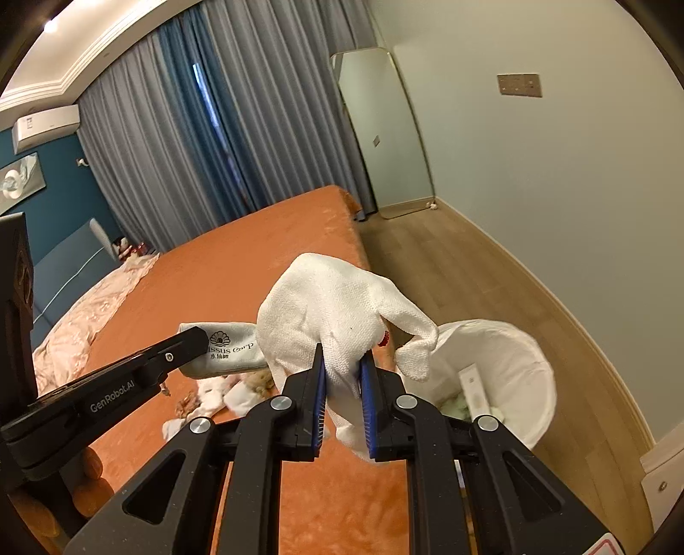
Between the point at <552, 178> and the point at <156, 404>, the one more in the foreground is the point at <156, 404>.
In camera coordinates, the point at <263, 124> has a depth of 1670 millimetres.
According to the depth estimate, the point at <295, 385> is 90 millimetres from the camera.
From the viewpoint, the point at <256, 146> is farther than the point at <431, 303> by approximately 532 millimetres.
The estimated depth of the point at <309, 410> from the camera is 77 millimetres.
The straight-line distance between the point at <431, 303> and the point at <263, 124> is 1723 millimetres.
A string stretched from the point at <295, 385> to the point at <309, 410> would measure 15 millimetres.
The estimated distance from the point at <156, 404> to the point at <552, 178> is 1475 millimetres.
